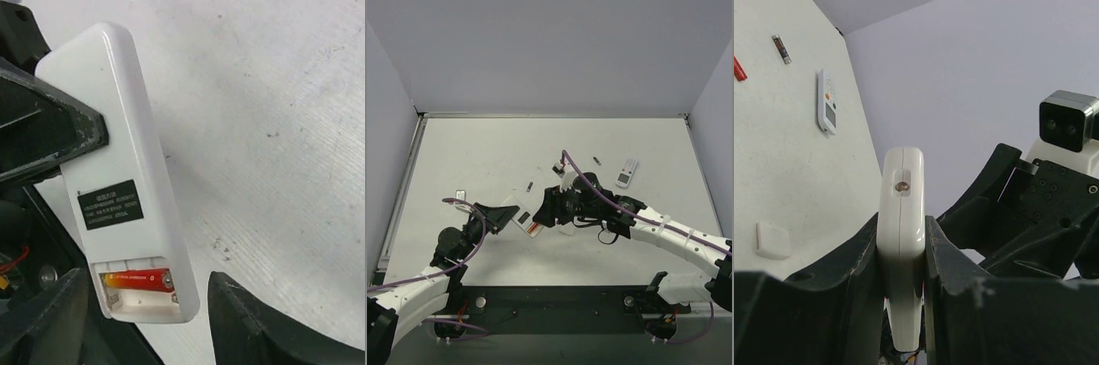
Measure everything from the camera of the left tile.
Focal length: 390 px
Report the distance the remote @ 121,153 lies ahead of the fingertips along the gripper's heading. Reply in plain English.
The forward distance from the fingertips along the gripper's axis to the remote @ 121,153 is 4.9 centimeters.

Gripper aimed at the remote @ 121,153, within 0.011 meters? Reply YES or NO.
NO

